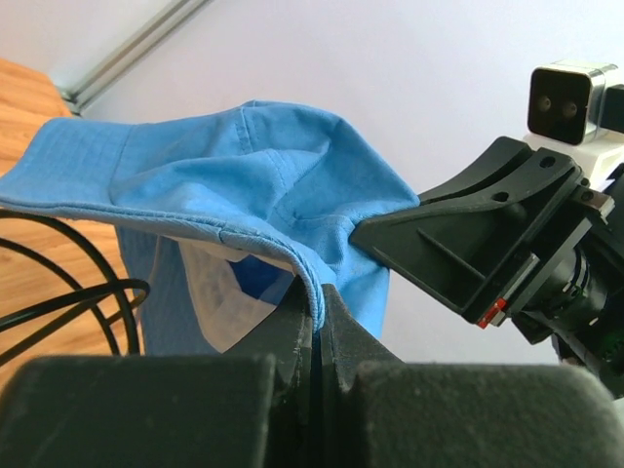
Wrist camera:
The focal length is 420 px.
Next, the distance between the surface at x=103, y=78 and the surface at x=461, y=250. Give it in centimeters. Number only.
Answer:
78.4
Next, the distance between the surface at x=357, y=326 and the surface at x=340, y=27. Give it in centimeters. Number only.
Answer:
71.2
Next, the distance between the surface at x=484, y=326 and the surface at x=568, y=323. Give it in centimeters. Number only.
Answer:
10.0
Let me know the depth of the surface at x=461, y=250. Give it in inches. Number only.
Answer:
8.8
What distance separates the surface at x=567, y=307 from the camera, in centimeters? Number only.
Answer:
26.7
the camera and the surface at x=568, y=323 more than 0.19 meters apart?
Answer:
Yes.
